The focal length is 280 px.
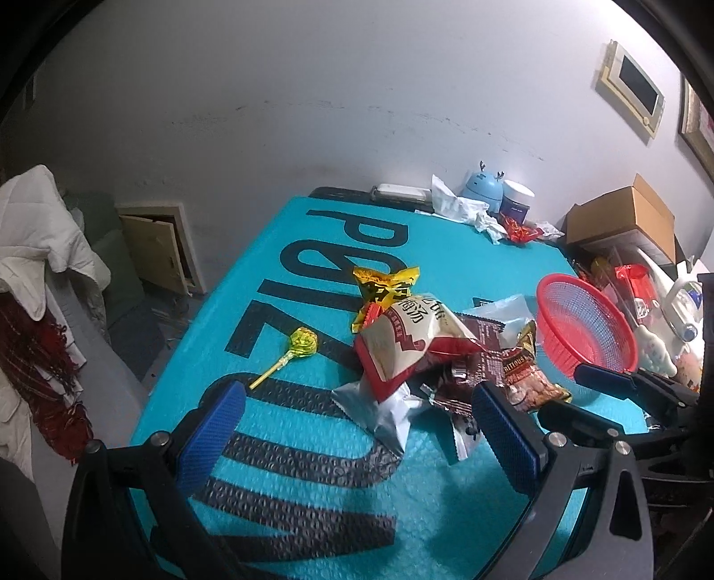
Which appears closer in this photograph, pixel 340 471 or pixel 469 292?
pixel 340 471

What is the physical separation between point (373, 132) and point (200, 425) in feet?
1.91

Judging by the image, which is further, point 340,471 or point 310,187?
point 310,187

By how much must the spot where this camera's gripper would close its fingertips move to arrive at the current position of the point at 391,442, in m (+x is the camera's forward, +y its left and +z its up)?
(0.058, -0.028, -0.072)

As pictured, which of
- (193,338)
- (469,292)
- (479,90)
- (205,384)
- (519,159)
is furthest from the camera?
(519,159)

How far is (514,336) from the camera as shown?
24.6 cm

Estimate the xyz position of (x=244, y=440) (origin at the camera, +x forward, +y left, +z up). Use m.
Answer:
(0.181, 0.086, -0.107)

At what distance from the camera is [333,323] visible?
28.2 centimetres

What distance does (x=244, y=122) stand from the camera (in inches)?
19.64

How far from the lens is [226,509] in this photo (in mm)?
136

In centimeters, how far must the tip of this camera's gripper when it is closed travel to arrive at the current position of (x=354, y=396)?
8.0

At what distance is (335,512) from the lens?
0.497 feet

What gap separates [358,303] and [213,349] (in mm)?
163

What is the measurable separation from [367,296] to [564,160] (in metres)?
0.58

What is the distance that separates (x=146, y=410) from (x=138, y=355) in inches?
38.34

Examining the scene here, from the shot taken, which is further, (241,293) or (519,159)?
(519,159)

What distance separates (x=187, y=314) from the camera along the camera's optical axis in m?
1.01

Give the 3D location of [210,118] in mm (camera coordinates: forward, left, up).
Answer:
(492, 357, 450)

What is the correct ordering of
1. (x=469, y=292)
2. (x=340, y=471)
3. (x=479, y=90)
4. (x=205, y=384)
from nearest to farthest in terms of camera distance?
(x=340, y=471) → (x=205, y=384) → (x=469, y=292) → (x=479, y=90)

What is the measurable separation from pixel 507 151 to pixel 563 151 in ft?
0.50

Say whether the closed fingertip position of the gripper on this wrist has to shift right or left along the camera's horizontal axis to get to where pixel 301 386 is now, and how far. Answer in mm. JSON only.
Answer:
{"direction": "left", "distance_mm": 46}

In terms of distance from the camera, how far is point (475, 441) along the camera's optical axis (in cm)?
18.6

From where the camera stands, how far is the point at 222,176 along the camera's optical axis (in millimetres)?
598

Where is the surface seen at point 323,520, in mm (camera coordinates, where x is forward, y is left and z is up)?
(146, 23, -153)

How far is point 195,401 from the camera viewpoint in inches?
7.55

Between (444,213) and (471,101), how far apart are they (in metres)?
0.26

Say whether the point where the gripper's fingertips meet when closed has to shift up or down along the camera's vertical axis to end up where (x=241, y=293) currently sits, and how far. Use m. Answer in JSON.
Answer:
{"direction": "up", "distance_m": 0.044}
